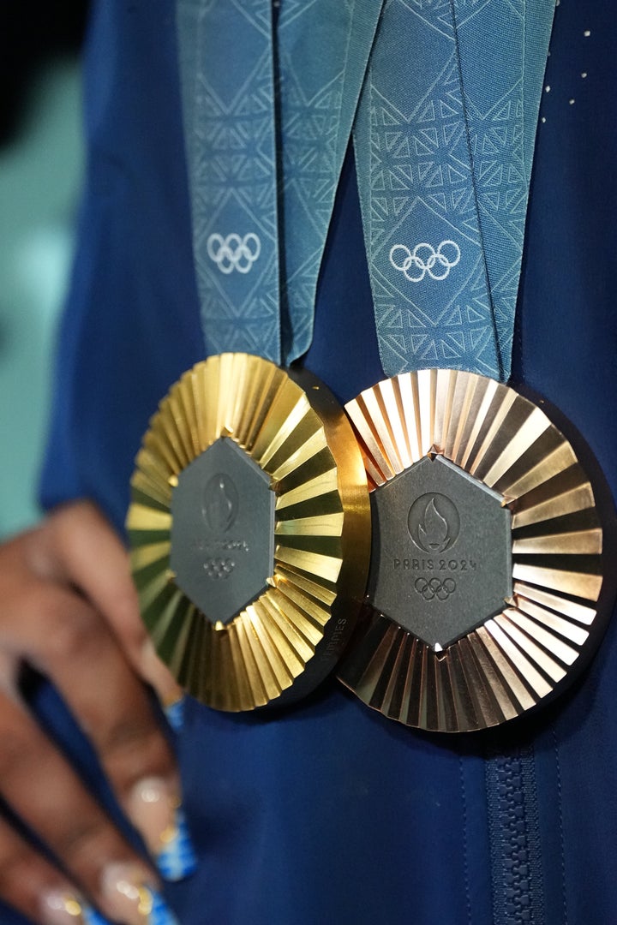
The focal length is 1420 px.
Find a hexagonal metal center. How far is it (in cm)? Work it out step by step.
Position in the image: (440, 552)
Edge pixels: (434, 460), (445, 647)
Span in pixels = √((445 - 434)² + (647 - 460)²) = 187 px
Actual span ≈ 4.2 cm
Distance from the camera = focal length × actual span / span in pixels = 1420 × 4.2 / 187 = 31.9 cm
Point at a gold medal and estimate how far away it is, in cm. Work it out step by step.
Position in the image: (248, 531)
Edge pixels: (243, 354), (252, 708)
Span in pixels = √((252 - 243)² + (708 - 354)²) = 354 px
Actual span ≈ 8.7 cm
Distance from the camera = focal length × actual span / span in pixels = 1420 × 8.7 / 354 = 34.9 cm
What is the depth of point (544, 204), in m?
0.325
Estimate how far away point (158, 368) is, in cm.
40.9
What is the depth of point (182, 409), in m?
0.365
